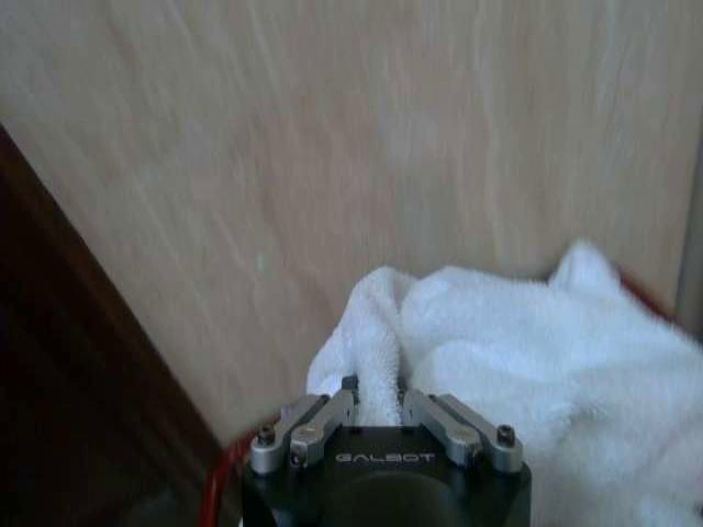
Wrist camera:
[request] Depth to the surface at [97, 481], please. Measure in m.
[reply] 0.593 m
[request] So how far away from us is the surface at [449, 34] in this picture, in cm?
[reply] 25.3 cm
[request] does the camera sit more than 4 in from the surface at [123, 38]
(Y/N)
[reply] Y
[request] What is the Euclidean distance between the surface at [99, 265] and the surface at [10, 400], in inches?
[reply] 13.9 in
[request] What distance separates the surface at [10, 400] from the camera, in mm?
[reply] 485 mm
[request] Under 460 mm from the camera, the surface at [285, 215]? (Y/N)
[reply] Y
